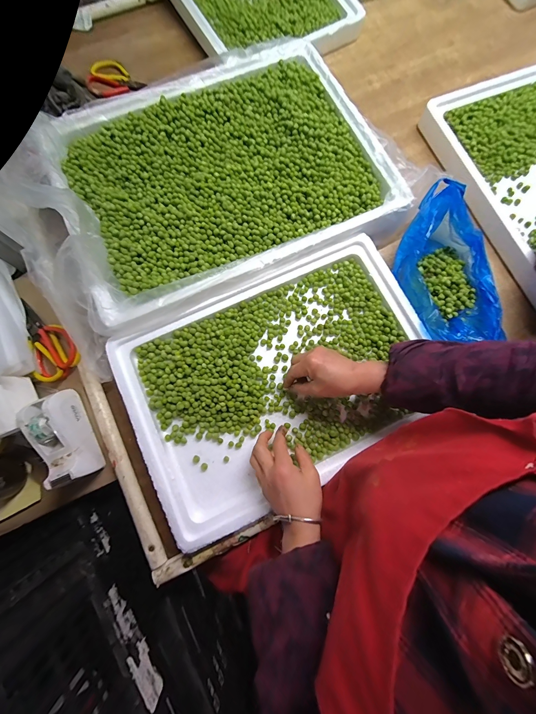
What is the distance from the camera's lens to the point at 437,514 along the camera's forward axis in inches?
7.59

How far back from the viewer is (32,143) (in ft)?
1.519

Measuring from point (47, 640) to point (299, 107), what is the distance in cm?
92.2

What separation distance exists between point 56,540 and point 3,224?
1.707 feet

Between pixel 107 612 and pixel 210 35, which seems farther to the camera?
pixel 210 35

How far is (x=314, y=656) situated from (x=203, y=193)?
68.4 cm

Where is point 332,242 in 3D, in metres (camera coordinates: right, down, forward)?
(0.118, -0.208, 0.510)

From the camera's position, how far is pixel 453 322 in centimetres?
52.1

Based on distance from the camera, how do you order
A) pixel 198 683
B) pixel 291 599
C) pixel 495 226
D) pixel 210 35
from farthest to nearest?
pixel 210 35
pixel 495 226
pixel 198 683
pixel 291 599

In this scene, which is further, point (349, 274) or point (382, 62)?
point (382, 62)

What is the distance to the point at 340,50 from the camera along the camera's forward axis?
67.6 cm

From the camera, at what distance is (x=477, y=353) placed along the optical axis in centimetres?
33.8

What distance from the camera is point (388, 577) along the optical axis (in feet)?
0.625

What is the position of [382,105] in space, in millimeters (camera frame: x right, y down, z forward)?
(265, -583, 650)

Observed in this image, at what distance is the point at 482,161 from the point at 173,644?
1086mm

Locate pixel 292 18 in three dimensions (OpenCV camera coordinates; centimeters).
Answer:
(5.8, -79.6, 65.9)

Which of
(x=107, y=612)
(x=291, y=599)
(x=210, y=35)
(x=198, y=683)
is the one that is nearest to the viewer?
(x=291, y=599)

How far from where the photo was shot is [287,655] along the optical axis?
0.273 meters

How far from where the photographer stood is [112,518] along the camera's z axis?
51.3 centimetres

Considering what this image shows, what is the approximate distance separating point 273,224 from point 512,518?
50.9cm

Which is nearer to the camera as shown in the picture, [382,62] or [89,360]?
[89,360]

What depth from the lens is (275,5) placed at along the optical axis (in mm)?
671

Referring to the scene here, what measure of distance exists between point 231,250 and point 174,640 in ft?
2.221
